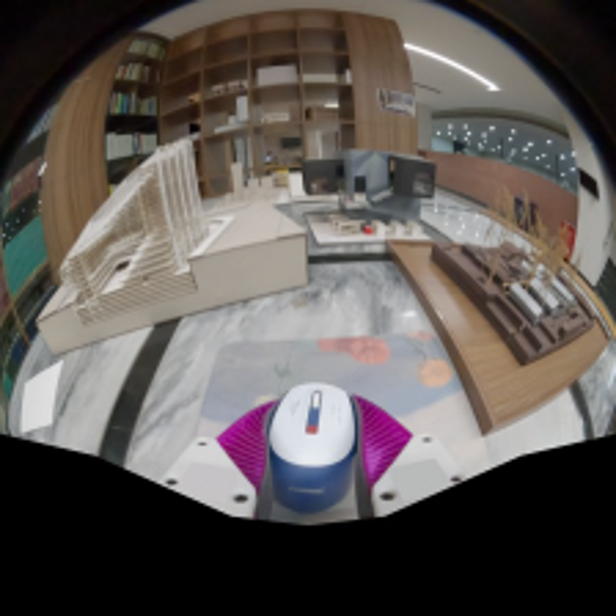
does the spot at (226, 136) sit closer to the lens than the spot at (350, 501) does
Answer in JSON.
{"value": false}
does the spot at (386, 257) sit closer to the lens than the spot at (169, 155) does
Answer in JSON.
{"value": false}
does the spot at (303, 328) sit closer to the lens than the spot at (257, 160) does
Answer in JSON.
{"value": true}
